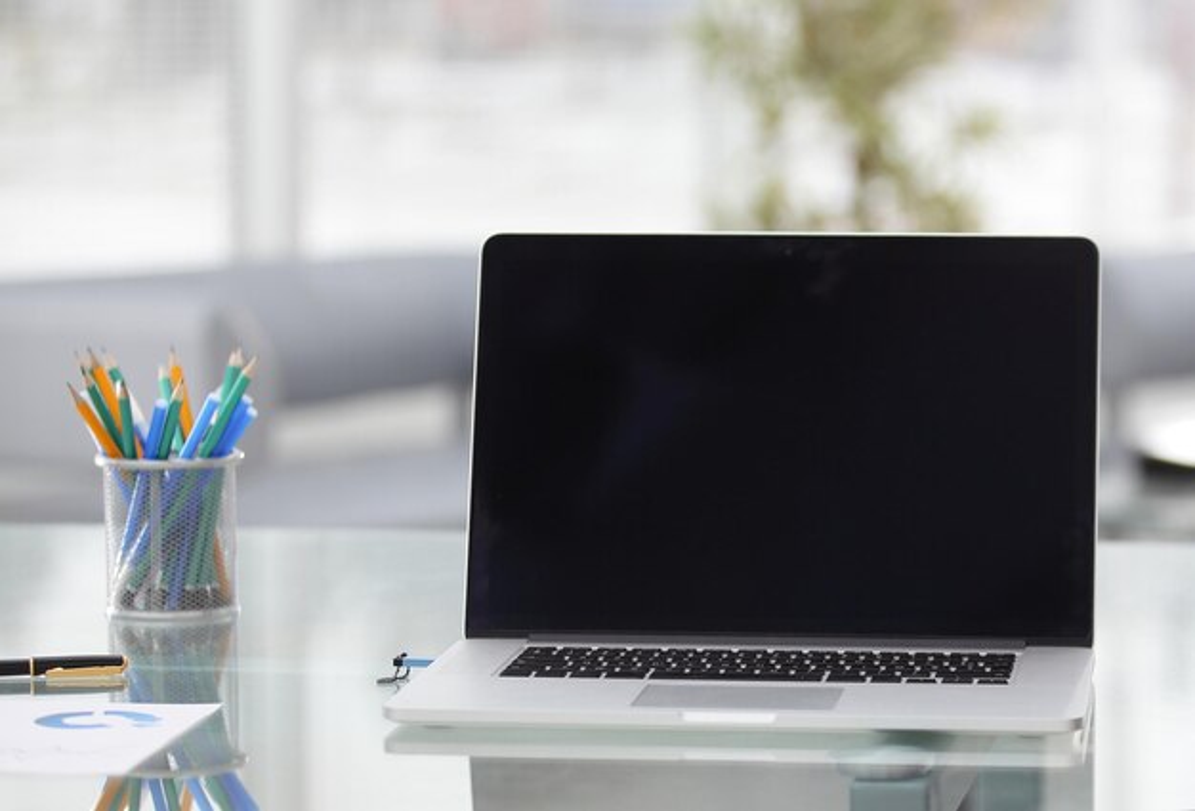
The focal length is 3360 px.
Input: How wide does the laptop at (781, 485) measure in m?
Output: 0.36
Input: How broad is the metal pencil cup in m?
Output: 0.08
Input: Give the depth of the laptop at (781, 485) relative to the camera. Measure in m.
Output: 1.93
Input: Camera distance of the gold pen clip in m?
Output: 1.89
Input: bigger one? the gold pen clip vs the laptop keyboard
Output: laptop keyboard
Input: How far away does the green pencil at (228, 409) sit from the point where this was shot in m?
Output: 2.04
